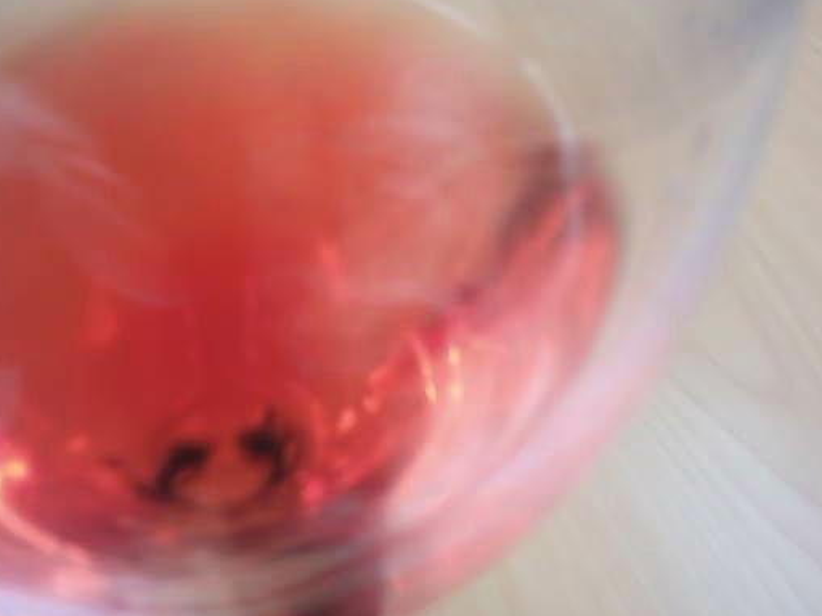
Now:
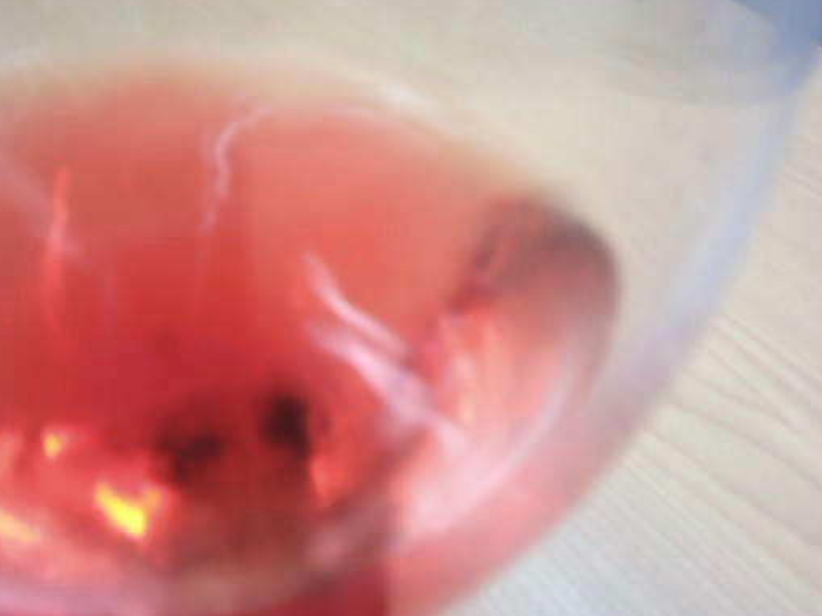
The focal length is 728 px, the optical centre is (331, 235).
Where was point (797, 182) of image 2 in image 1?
out of view
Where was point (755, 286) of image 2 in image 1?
out of view
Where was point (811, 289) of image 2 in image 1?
out of view
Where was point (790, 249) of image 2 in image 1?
out of view
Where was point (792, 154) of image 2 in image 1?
out of view
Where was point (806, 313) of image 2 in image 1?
out of view
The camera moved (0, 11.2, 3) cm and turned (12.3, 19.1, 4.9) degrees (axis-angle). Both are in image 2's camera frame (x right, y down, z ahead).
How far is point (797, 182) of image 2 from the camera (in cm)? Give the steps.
In image 1: out of view, so can't triangulate
Depth by eye ≈ 37.1 cm
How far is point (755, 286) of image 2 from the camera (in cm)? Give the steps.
In image 1: out of view, so can't triangulate
Depth by eye ≈ 29.3 cm
